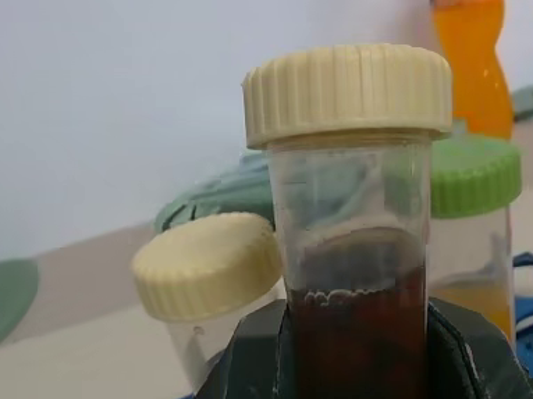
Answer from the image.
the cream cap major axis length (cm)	3.0
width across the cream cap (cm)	1.1
